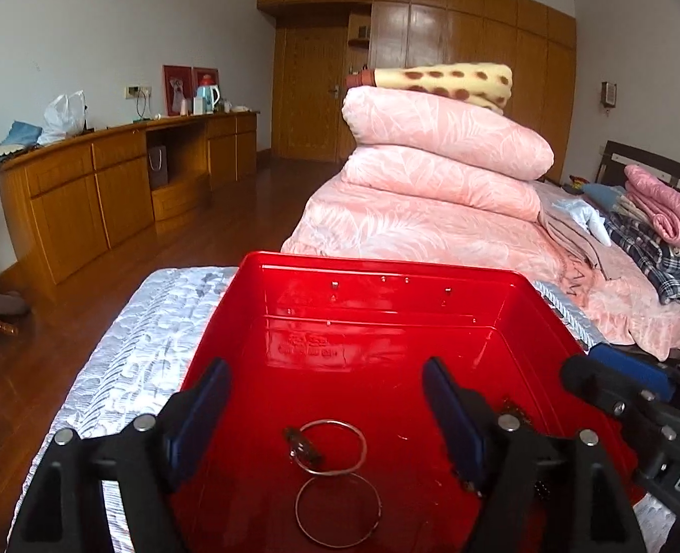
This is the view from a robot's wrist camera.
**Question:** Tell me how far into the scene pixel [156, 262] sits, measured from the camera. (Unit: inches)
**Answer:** 50.9 in

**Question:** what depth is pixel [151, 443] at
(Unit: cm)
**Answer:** 5.9 cm

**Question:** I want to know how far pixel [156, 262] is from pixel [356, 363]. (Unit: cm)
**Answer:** 138.6 cm

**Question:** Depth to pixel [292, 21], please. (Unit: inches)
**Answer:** 115.6 in

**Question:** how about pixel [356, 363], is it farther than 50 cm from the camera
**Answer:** nope

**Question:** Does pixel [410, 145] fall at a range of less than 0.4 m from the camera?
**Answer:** nope

